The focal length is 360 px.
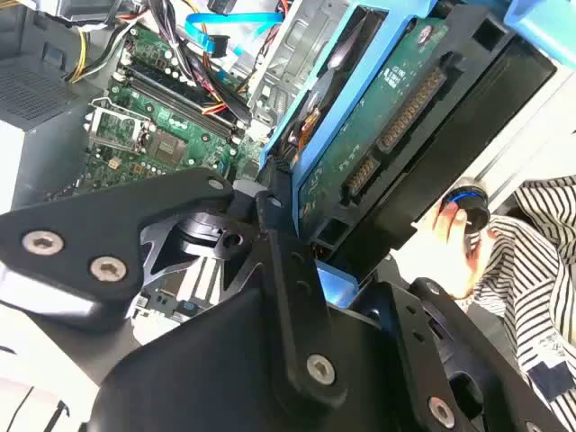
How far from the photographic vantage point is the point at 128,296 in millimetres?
64

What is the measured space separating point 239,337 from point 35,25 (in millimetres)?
491

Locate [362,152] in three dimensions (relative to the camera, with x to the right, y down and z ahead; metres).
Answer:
(0.023, -0.019, 0.110)

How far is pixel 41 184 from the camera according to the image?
39.4 centimetres

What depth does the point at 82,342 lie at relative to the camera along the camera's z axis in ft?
0.202

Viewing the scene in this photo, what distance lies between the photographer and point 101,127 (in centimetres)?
44.9

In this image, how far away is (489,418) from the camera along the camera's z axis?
8.2 centimetres

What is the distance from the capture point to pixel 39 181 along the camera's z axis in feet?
1.264

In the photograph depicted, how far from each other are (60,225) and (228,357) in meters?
0.041

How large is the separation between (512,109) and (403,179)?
1.32 inches

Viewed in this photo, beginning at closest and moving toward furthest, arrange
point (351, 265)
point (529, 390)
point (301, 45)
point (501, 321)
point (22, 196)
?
point (529, 390) < point (351, 265) < point (301, 45) < point (22, 196) < point (501, 321)

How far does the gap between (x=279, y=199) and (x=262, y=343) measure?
0.209 ft

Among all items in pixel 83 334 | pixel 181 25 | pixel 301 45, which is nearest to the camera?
pixel 83 334

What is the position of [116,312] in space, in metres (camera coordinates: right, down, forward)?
(-0.030, 0.018, 0.063)

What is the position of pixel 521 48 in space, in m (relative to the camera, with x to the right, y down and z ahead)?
(0.059, -0.042, 0.088)

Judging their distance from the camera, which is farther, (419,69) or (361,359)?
(419,69)

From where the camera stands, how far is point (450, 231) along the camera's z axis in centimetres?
46.3

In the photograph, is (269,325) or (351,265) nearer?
(269,325)

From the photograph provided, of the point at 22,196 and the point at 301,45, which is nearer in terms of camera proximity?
the point at 301,45

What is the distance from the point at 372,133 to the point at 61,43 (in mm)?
448

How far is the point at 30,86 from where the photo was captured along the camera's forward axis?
1.193 feet

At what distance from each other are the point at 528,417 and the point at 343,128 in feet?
0.320

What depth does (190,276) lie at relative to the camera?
49.3 centimetres
